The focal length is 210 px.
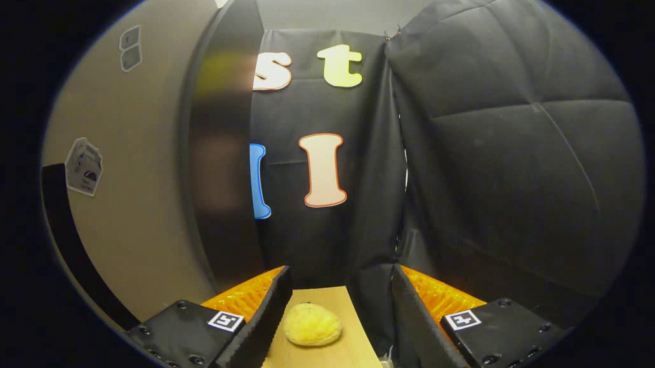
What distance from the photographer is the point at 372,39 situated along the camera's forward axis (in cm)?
70.5

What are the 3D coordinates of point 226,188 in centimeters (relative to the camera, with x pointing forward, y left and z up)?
(35.9, 19.5, -1.0)

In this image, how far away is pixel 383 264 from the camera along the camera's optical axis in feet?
2.761

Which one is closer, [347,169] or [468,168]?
[468,168]

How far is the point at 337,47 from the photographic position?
0.702 metres

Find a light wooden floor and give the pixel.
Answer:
(322, 363)

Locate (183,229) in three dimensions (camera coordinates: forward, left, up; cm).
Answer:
(21.7, 19.4, -6.7)

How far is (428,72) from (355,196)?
1.890 ft

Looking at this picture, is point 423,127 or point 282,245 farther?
point 282,245

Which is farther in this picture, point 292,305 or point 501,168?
point 292,305

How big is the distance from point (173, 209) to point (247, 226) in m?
0.289

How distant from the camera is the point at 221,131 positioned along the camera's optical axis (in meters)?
0.325

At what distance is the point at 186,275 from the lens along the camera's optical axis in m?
0.219

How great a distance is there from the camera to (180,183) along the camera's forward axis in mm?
212

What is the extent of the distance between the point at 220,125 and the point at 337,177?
51.9cm

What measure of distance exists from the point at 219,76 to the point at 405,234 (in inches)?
32.35

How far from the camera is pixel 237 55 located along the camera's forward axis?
1.036 ft

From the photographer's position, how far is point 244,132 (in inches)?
18.12
